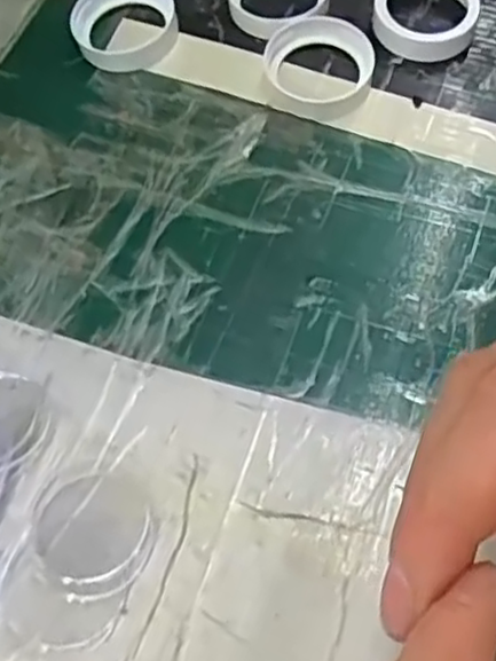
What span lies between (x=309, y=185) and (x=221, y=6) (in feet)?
0.390

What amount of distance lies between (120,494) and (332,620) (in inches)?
3.55

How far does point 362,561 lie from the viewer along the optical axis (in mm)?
298

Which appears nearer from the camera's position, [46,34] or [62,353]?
[62,353]

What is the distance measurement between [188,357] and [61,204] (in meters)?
0.099

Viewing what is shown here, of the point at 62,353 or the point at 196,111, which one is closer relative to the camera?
the point at 62,353

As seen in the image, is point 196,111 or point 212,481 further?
point 196,111

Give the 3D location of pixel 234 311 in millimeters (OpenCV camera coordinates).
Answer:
(-6, -9, 341)

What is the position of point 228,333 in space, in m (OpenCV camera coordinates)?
(-0.008, 0.001, 0.337)

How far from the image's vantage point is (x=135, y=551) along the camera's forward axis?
1.001 feet

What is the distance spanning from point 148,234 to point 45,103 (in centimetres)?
9.6

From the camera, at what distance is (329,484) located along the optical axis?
1.019 feet

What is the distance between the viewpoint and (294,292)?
0.341m

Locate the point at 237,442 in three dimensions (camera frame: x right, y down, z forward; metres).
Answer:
(-0.004, 0.043, 0.319)

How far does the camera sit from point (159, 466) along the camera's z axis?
12.51 inches

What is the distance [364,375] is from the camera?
0.325 m

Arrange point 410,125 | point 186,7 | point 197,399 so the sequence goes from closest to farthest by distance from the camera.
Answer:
point 197,399 < point 410,125 < point 186,7

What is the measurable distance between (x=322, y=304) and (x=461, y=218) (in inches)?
2.96

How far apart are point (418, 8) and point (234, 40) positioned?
0.330 feet

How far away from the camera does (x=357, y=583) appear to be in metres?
0.295

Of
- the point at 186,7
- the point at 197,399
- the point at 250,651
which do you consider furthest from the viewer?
the point at 186,7

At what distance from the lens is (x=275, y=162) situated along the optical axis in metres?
0.366

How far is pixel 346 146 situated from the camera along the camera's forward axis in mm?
367
